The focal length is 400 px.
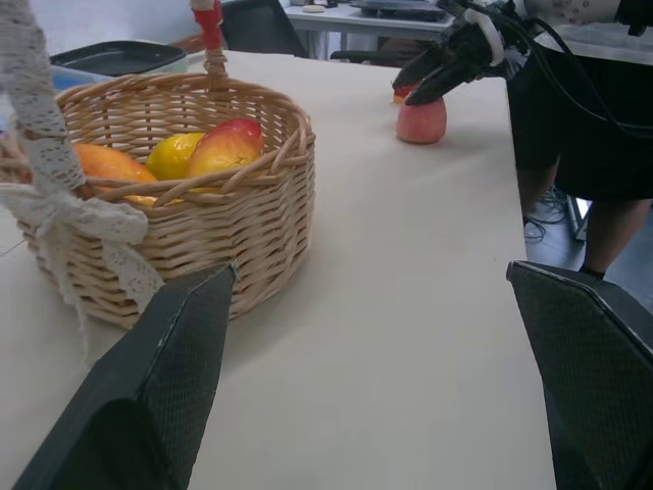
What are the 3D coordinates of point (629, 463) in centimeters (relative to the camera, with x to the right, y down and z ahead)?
(4.7, 3.4, 6.2)

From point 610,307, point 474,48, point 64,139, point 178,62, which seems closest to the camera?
point 610,307

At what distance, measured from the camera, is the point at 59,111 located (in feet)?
0.525

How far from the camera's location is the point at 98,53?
0.703 meters

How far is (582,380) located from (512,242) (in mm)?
292

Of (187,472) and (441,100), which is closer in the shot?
(187,472)

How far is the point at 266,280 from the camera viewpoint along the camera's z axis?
0.242 meters

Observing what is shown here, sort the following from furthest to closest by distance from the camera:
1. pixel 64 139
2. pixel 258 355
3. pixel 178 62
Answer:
pixel 178 62
pixel 258 355
pixel 64 139

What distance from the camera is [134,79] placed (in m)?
0.312

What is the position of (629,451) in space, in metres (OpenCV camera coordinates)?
(0.047, 0.032, 0.062)

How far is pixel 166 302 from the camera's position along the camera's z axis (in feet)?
0.235

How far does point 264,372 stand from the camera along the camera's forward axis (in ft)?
0.758

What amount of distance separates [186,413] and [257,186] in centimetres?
14.8

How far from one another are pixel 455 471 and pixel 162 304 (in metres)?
0.180

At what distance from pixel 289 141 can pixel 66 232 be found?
118mm

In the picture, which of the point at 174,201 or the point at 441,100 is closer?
the point at 174,201

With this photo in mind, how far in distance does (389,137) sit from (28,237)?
39.3 cm

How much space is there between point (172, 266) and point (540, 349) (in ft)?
0.550

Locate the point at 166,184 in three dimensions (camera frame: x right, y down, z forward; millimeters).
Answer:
(-70, -28, 177)

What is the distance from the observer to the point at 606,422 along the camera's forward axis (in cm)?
6.7

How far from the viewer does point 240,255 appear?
0.220 m

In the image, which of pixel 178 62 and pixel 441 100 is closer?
pixel 441 100

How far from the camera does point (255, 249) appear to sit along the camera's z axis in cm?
22.4
